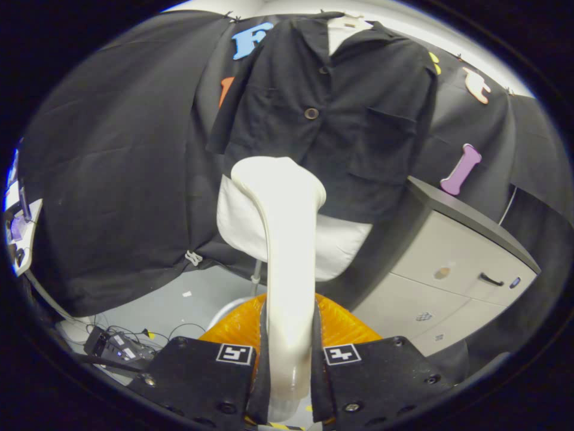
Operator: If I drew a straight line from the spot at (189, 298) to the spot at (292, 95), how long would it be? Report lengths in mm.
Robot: 1369 mm
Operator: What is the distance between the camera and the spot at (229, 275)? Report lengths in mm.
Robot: 1383 mm
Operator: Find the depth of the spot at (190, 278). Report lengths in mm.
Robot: 1239 mm
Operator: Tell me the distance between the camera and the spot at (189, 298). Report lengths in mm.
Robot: 1071 mm
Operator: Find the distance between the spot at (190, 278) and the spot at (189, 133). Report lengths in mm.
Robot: 1130 mm
